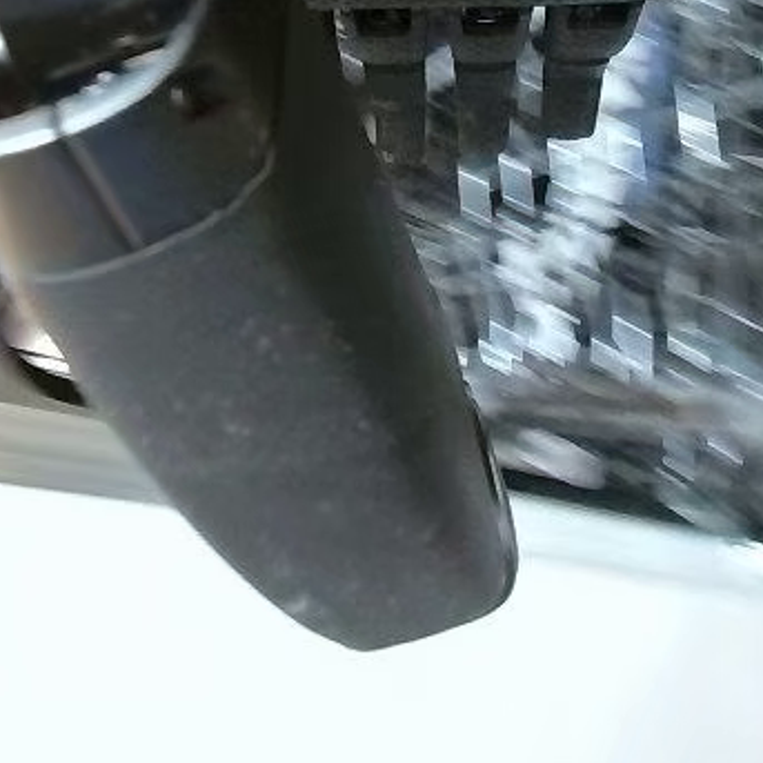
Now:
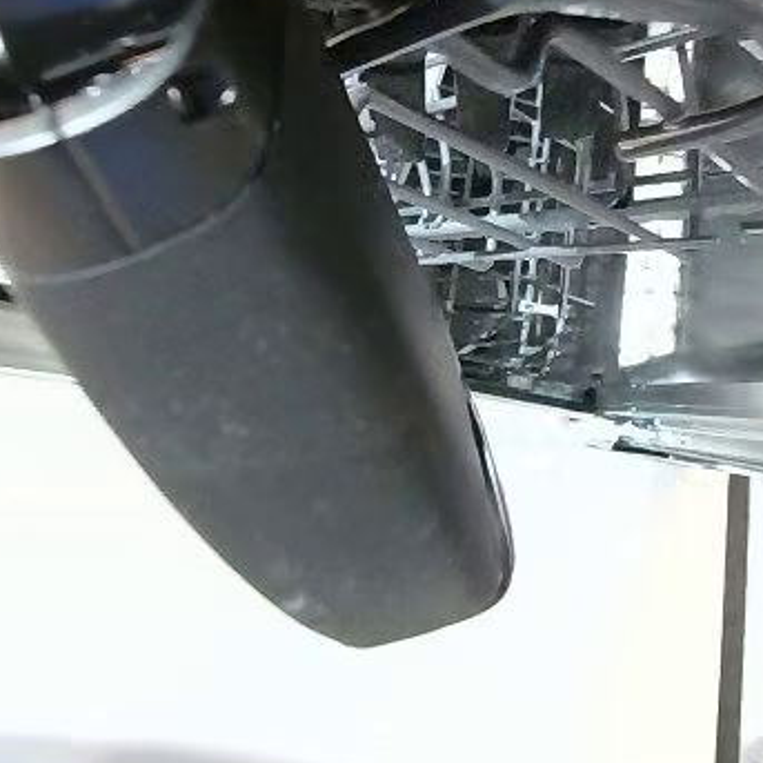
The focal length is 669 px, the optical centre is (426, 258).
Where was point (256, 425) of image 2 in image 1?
on the gripper
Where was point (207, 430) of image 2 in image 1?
on the gripper
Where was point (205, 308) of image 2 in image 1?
on the gripper
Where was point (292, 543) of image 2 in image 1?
on the gripper
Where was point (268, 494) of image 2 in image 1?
on the gripper
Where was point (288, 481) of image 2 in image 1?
on the gripper
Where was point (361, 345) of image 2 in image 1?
on the gripper
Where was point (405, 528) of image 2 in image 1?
on the gripper
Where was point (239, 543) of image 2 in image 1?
on the gripper
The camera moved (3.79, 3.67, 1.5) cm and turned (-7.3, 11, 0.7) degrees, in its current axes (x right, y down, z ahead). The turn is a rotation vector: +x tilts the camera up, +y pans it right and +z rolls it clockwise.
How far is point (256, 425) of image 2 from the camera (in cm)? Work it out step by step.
In image 1: it moves with the camera, so can't triangulate
Estimated depth ≈ 6.3 cm
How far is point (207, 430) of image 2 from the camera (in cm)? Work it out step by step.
In image 1: it moves with the camera, so can't triangulate
Estimated depth ≈ 6.3 cm
